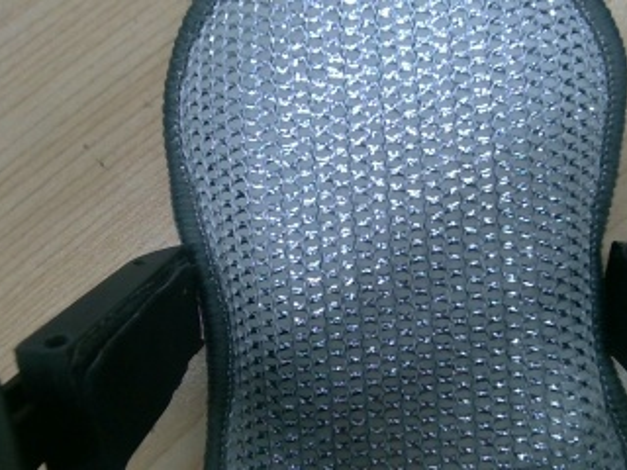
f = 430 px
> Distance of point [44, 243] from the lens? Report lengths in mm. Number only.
118
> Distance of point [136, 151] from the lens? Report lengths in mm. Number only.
114
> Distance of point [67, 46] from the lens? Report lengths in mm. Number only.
117
